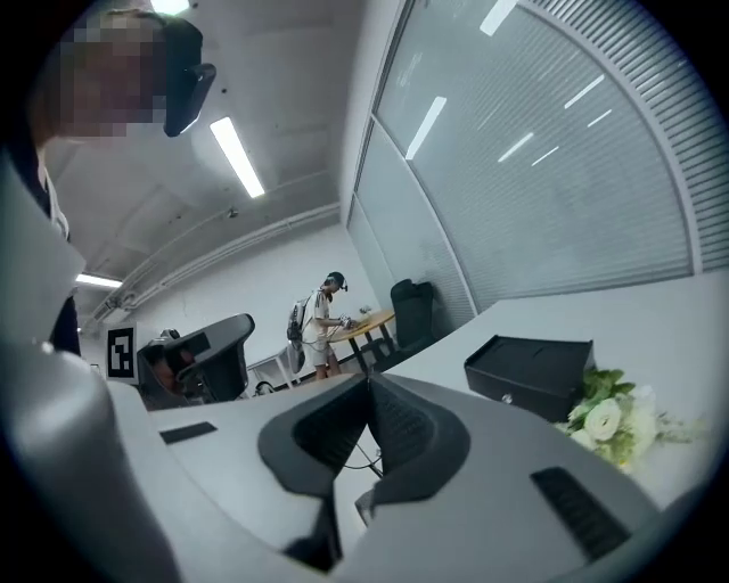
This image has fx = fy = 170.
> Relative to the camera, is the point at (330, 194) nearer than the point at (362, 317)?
no
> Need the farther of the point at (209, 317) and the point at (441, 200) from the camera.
point at (209, 317)
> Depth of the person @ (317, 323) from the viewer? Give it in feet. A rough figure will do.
6
